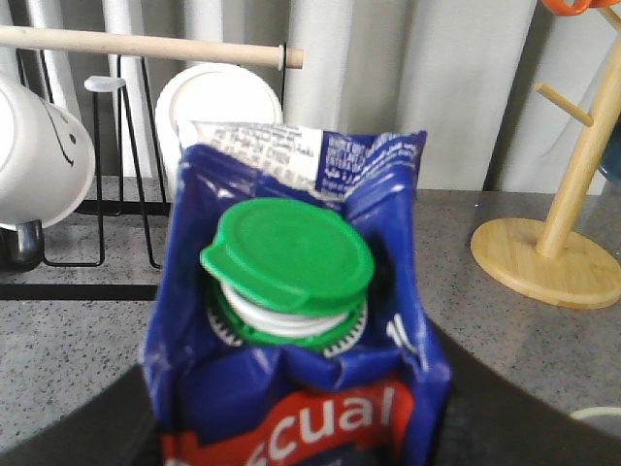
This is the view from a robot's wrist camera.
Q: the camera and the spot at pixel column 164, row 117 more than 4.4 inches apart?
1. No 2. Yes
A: 2
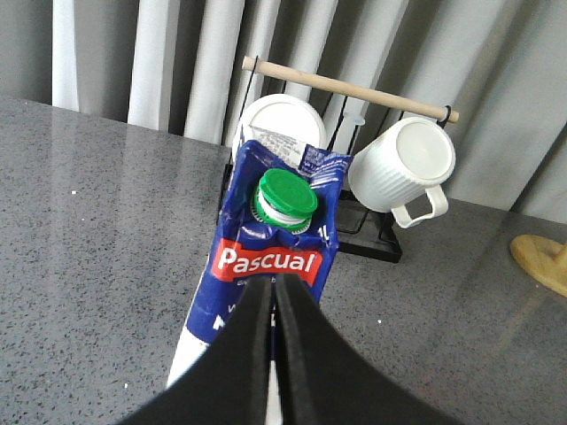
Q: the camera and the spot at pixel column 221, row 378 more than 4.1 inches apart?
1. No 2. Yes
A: 1
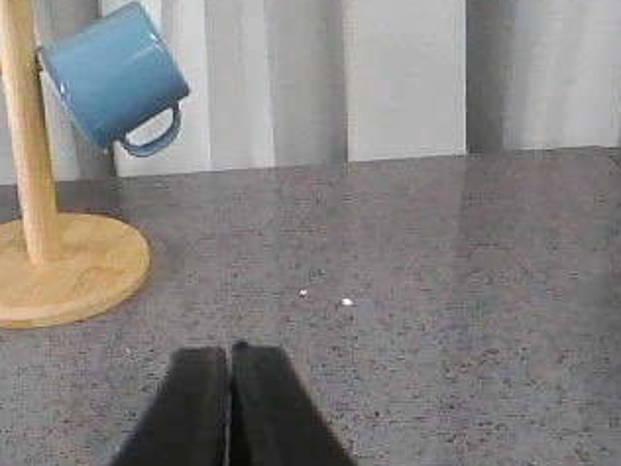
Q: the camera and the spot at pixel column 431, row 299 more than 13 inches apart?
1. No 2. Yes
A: 2
